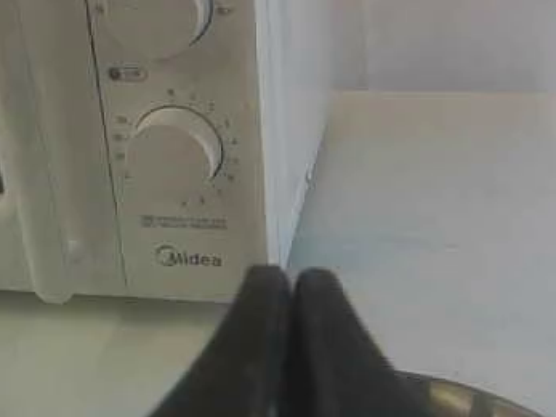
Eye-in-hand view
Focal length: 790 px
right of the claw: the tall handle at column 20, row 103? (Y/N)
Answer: N
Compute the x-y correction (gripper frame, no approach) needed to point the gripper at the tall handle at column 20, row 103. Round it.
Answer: left: 12 cm, then down: 5 cm
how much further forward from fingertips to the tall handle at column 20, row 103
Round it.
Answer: 25 cm
